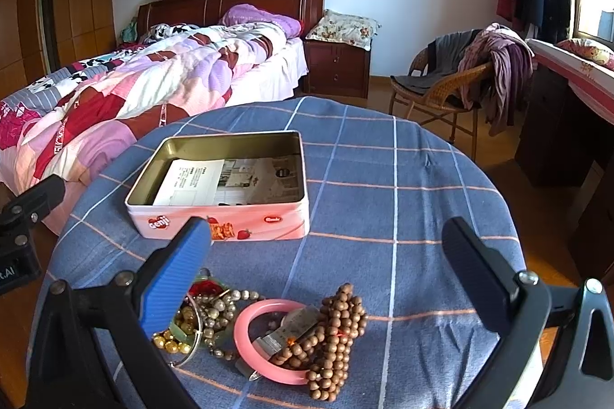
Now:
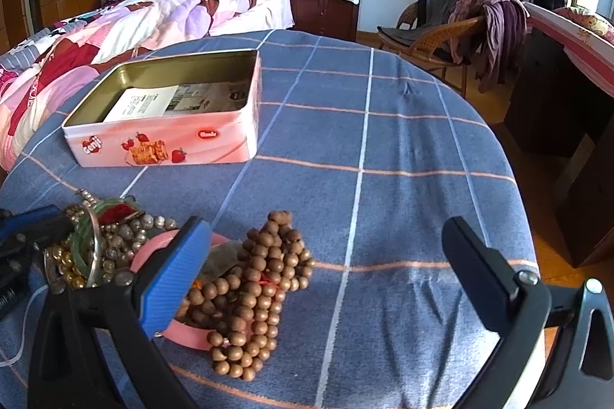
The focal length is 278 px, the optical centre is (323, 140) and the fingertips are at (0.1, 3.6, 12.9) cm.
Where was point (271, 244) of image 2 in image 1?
[343, 309]
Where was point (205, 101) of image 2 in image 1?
[253, 178]
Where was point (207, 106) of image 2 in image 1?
[257, 183]
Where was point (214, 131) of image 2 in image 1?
[278, 217]
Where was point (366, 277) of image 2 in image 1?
[405, 324]
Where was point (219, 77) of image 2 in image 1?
[262, 153]
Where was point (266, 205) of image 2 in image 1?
[325, 274]
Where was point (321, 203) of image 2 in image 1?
[367, 270]
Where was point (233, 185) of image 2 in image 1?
[296, 258]
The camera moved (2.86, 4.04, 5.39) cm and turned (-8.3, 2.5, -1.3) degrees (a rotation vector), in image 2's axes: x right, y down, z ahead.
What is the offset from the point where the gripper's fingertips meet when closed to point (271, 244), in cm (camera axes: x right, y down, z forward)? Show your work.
In image 1: (343, 309)
Lens distortion: too large to triangulate
Estimated depth ≈ 12.7 cm
Right of the camera ≈ -2.5 cm
Down from the camera ≈ 5.1 cm
From the fingertips = (right, down, depth) - fingertips = (-2.5, 5.1, 12.7) - (0.1, 3.6, 12.9) = (-2.6, 1.5, -0.2) cm
Between the fingers? maybe
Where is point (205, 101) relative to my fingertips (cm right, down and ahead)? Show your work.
In image 1: (253, 178)
Lens distortion: too large to triangulate
Estimated depth ≈ 29.2 cm
Right of the camera ≈ -13.4 cm
Down from the camera ≈ -4.3 cm
From the fingertips = (right, down, depth) - fingertips = (-13.4, -4.3, 29.2) - (0.1, 3.6, 12.9) = (-13.5, -7.9, 16.3) cm
Between the fingers? no
